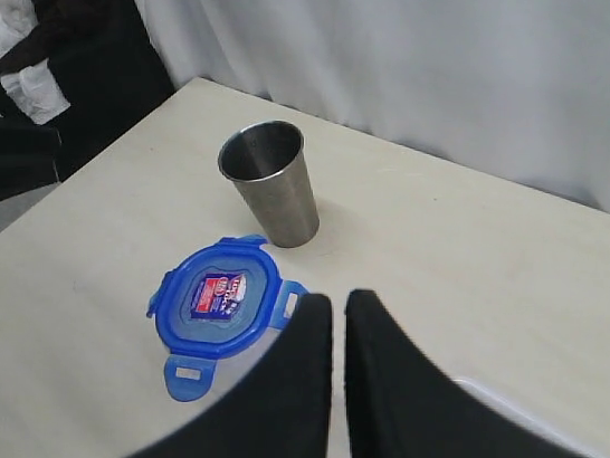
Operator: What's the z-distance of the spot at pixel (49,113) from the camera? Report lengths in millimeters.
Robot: ~850 mm
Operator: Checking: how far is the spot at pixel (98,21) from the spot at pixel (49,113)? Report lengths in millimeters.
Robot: ~160 mm
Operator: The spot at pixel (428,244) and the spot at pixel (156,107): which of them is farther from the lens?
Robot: the spot at pixel (156,107)
